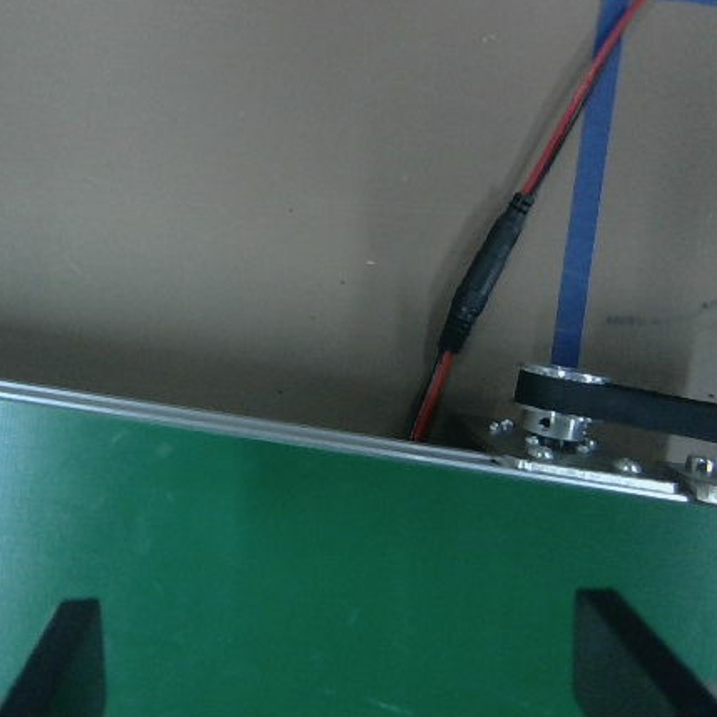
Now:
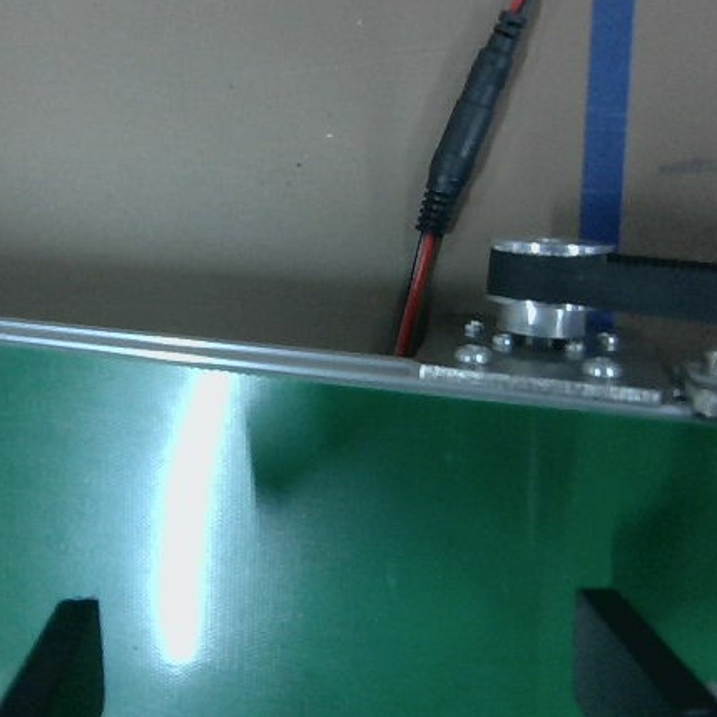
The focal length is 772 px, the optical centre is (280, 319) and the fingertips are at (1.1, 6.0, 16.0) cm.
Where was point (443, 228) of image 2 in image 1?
[460, 347]
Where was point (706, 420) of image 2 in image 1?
[700, 504]
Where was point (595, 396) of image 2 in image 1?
[625, 485]
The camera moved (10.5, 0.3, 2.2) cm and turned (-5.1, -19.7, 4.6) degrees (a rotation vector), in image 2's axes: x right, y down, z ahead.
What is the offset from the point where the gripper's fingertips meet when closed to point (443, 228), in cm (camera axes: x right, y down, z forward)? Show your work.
Match in image 1: (460, 347)
Lens distortion: small
With the camera's turn undone = (460, 347) rotated by (5.1, 19.7, -4.6) degrees = (778, 248)
Shift in x = 778 − 443 = 335 px
Pixels from centre = 778 − 280 = 498 px
Depth = (focal length × move right − pixels from centre × move ahead) ÷ shift = (772 × 10.5 − 498 × 2.2) ÷ 335 = (8106 − 1095.6) ÷ 335 = 7010.4 ÷ 335 = 20.9 cm
Right of the camera = (x − centre x) × depth ÷ focal length = (443 − 280) × 20.9 ÷ 772 = 4.4 cm
Down from the camera = (y − centre y) × depth ÷ focal length = (228 − 319) × 20.9 ÷ 772 = -2.5 cm
Offset = (right, down, depth) − fingertips = (4.4, -2.5, 20.9) − (1.1, 6.0, 16.0) = (3.3, -8.5, 4.9) cm
Between the fingers? no
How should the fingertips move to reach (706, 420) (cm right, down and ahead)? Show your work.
Match in image 1: (700, 504)
Lens distortion: small
With the camera's turn undone = (700, 504) rotated by (5.1, 19.7, -4.6) degrees = (1148, 422)
Shift in x = 1148 − 706 = 442 px
Pixels from centre = 1148 − 280 = 868 px
Depth = (focal length × move right − pixels from centre × move ahead) ÷ shift = (772 × 10.5 − 868 × 2.2) ÷ 442 = (8106 − 1909.6) ÷ 442 = 6196.4 ÷ 442 = 14.0 cm
Right of the camera = (x − centre x) × depth ÷ focal length = (706 − 280) × 14.0 ÷ 772 = 7.7 cm
Down from the camera = (y − centre y) × depth ÷ focal length = (420 − 319) × 14.0 ÷ 772 = 1.8 cm
Offset = (right, down, depth) − fingertips = (7.7, 1.8, 14.0) − (1.1, 6.0, 16.0) = (6.6, -4.2, -2.0) cm
Between the fingers? no
